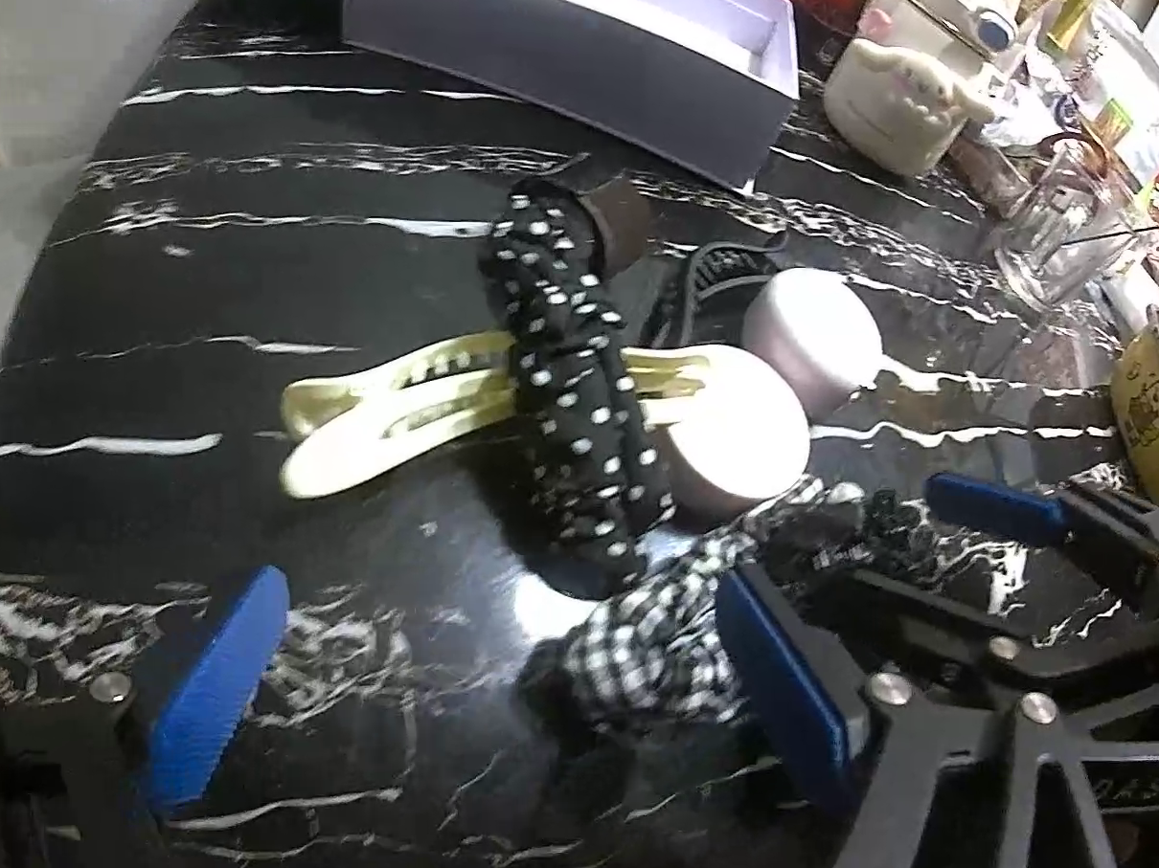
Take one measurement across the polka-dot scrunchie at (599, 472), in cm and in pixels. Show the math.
True size ≈ 2.7 cm
Edges: (516, 401), (625, 370)
Apparent size = √((625 − 516)² + (401 − 370)²) = 113 px
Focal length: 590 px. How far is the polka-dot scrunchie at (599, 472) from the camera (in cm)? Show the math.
Depth = focal length × true size / apparent size = 590 × 2.7 / 113 = 14.1 cm
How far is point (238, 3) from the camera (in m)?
0.28
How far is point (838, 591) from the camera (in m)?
0.12
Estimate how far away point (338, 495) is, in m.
0.15
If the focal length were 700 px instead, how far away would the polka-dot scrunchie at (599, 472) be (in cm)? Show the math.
Depth = focal length × true size / apparent size = 700 × 2.7 / 113 = 16.7 cm
